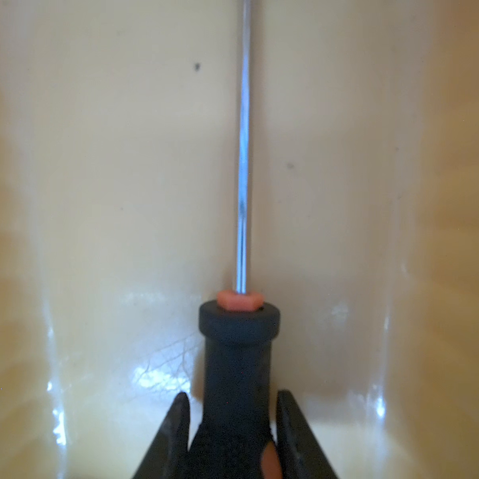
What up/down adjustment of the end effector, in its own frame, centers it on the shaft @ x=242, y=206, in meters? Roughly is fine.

It's 0.06 m up in the gripper's frame.

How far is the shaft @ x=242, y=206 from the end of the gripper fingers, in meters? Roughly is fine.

Approximately 0.06 m.

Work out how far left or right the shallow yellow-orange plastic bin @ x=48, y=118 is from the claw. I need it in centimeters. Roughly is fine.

My estimate is 7 cm left.

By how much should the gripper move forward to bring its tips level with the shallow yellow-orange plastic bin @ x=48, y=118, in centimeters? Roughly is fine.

4 cm more.

